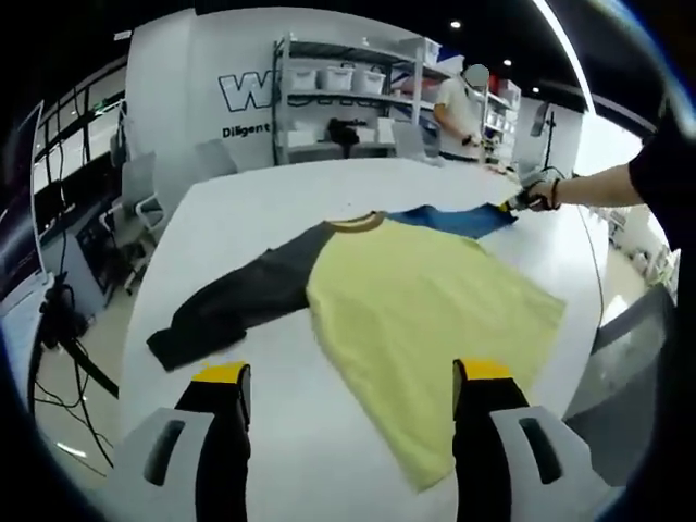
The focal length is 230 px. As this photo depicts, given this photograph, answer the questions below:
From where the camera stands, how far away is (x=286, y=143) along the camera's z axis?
178.3cm

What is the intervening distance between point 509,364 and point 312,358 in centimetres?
22.5

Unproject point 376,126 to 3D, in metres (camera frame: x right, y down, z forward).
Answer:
(0.259, -1.477, 2.233)

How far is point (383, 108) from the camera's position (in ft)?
8.580

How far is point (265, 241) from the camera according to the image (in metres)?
0.405

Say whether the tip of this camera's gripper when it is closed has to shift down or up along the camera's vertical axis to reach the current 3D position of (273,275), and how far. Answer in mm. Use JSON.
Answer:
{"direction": "up", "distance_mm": 29}

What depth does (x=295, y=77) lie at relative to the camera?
60.41 inches

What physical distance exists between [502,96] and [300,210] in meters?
5.104

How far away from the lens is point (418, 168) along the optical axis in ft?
3.339

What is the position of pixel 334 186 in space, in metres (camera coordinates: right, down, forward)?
(-0.059, -0.230, 0.688)

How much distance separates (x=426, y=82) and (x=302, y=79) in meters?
2.142

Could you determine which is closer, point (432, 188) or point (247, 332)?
point (247, 332)

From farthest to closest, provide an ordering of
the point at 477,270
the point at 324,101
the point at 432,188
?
the point at 324,101 > the point at 432,188 > the point at 477,270

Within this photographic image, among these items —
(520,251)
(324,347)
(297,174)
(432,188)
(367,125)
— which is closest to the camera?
(324,347)

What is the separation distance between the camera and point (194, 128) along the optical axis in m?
1.642

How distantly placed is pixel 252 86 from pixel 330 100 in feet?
3.094

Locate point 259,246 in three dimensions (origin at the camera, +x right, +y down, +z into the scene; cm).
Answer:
(-16.9, -2.6, 39.1)

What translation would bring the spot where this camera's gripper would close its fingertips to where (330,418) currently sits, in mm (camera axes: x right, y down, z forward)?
(-18, 88, 44)

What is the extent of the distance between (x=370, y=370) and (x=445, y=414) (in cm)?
8.8

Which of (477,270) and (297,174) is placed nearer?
(477,270)

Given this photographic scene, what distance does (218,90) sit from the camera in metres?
1.588

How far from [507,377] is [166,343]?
12.41 inches

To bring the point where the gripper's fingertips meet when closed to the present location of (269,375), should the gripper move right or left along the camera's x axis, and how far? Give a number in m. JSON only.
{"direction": "left", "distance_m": 0.081}

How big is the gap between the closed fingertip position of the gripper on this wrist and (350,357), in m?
0.108

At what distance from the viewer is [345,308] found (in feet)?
0.906

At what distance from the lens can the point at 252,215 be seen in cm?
50.0
